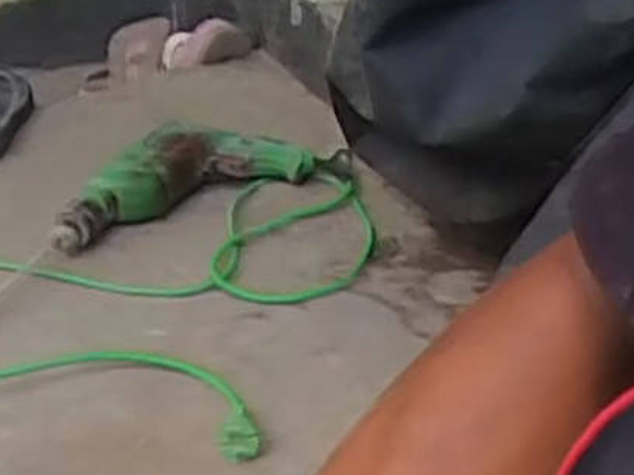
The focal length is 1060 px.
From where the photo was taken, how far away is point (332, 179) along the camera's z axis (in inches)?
45.97

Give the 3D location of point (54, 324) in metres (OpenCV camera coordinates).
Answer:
(-0.231, 0.077, 0.956)

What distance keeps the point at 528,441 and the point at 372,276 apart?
0.71 metres

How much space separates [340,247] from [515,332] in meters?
0.73

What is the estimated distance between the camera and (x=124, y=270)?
1072 mm

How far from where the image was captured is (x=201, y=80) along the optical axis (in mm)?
1397

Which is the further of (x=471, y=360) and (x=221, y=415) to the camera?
(x=221, y=415)

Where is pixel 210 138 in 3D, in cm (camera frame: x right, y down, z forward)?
(-11.3, -10.6, 113.9)

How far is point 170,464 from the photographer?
2.638 ft

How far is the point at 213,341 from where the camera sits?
927 millimetres

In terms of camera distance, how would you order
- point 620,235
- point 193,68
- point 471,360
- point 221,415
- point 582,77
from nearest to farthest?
point 620,235, point 471,360, point 582,77, point 221,415, point 193,68

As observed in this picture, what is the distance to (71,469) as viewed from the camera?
79.3 cm

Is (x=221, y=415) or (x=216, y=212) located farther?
(x=216, y=212)

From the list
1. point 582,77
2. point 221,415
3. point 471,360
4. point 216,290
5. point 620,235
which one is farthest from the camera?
point 216,290

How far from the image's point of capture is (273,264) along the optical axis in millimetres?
1059

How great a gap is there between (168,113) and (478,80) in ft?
2.19

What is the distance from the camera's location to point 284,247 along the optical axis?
3.565ft

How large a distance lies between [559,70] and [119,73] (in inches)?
39.11

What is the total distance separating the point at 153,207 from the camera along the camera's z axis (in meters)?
1.11

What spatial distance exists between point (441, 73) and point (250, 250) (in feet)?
1.10

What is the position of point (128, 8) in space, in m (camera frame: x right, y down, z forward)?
(-0.332, -0.406, 1.903)

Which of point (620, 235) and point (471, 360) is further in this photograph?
point (471, 360)

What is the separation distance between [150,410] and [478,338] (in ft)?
1.76
